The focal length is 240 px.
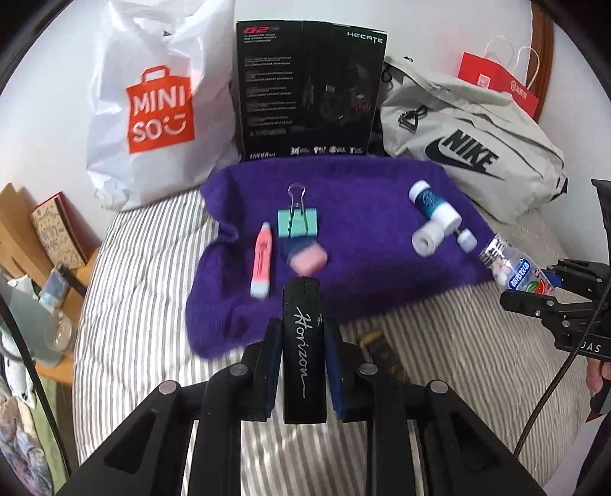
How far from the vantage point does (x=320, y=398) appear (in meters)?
0.099

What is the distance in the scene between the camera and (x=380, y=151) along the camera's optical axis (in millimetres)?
389

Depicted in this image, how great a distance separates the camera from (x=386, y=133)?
0.341m

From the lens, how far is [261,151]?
0.331 meters

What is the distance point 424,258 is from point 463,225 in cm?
10.9

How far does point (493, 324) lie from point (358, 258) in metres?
0.181

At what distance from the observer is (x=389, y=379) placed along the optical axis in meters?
0.068

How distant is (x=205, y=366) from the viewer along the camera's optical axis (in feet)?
0.561

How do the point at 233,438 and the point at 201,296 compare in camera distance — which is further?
the point at 201,296

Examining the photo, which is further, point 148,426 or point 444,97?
point 444,97

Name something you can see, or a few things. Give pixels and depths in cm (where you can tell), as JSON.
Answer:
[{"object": "white roll", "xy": [425, 238], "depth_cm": 22.8}, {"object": "mint binder clip", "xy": [298, 223], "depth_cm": 24.5}, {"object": "black Hecate box", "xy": [309, 87], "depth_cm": 26.0}, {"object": "red paper bag", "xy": [496, 84]}, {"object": "small white cap", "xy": [467, 239], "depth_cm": 23.7}, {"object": "bed", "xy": [126, 305], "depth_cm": 19.8}]

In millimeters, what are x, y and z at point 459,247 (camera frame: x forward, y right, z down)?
(251, 203, -23)

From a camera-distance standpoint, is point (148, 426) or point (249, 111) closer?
point (148, 426)

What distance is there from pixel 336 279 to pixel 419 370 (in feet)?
0.381

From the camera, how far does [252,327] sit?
0.577ft

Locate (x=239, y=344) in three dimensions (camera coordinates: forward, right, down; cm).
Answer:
(18.2, -5.2, 6.6)

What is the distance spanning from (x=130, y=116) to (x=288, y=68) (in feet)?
0.688

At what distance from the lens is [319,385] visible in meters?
0.102
